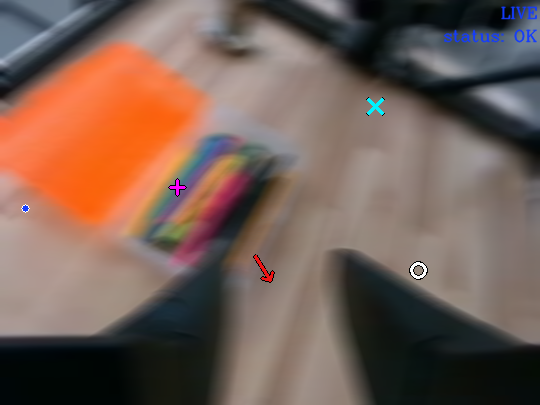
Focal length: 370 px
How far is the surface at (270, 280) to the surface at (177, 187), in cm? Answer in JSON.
{"estimate_cm": 14}
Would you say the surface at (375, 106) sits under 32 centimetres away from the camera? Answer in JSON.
{"estimate": false}
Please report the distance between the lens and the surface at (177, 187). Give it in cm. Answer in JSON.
{"estimate_cm": 39}
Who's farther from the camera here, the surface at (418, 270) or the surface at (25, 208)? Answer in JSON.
{"estimate": "surface at (418, 270)"}
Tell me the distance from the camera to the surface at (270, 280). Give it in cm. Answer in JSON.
{"estimate_cm": 39}
